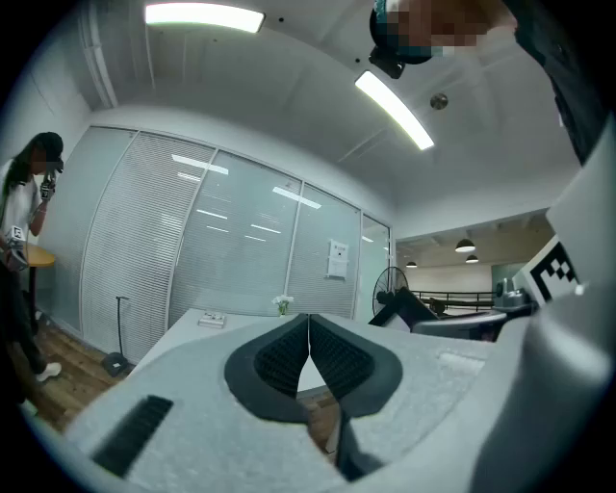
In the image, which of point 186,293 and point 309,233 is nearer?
point 186,293

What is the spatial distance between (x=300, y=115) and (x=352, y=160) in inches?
46.65

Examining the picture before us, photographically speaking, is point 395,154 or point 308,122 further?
point 395,154

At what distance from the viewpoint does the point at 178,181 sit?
1.071 metres

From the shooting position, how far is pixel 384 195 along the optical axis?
2.739 m

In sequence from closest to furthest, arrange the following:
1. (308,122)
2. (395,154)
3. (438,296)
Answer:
1. (308,122)
2. (395,154)
3. (438,296)

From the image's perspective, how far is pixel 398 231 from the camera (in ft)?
8.782

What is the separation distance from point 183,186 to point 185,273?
0.835 m

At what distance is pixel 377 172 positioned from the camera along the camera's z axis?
2703mm

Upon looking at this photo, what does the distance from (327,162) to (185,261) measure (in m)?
2.228

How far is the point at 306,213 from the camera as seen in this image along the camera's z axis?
1.743m

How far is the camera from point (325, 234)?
1.843 m

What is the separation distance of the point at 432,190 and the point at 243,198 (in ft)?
10.799

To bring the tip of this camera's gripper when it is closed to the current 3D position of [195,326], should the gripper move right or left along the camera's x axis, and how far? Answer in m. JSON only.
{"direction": "left", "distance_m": 0.732}

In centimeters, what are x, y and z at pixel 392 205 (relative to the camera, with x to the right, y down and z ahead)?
(182.5, -85.0, 284.9)

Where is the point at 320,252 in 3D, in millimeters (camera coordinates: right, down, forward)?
(145, 100, 1764)

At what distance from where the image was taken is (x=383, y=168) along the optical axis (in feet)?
9.141

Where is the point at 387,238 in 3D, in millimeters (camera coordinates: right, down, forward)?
(1563, -125, 2661)

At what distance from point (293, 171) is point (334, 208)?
744 millimetres

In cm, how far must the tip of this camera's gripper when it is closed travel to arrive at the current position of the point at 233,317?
131.1

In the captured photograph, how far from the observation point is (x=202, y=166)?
3.934 feet

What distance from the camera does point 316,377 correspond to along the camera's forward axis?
0.544m

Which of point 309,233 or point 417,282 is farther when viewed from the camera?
point 417,282

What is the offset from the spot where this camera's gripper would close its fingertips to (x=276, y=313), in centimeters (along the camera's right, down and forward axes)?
(-33.3, 66.0, 129.4)

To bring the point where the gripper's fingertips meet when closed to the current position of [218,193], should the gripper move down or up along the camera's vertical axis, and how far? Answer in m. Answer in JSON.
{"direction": "up", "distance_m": 0.568}

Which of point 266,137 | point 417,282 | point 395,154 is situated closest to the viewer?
point 266,137

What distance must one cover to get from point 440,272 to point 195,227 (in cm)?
681.3
